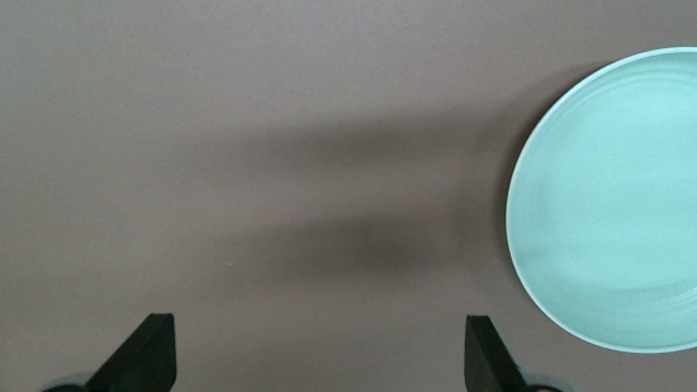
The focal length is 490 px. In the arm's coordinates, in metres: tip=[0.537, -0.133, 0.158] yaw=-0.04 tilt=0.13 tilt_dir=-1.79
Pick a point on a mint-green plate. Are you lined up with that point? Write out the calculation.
Mint-green plate: at (631, 203)
Where the gripper would land: (342, 180)
Offset right in the image: about 0.191 m
Offset up in the image: about -0.017 m
Image right, in the arm's axes = (cos(yaw), sin(yaw)) = (cos(-0.04), sin(-0.04)) = (0.999, -0.040)
Image up, in the arm's axes = (-sin(yaw), cos(yaw)) = (0.040, 0.999)
Move = offset right * image right + offset up * image up = 0.191 * (0.999, -0.040) + (-0.017) * (0.040, 0.999) = (0.190, -0.025) m
Goal = tip + move = (0.537, -0.133) + (0.190, -0.025) = (0.727, -0.158) m
Length of the move = sqrt(0.190^2 + (-0.025)^2) = 0.192 m
Lined up (within 0.02 m)? 0.192 >= 0.02, so no
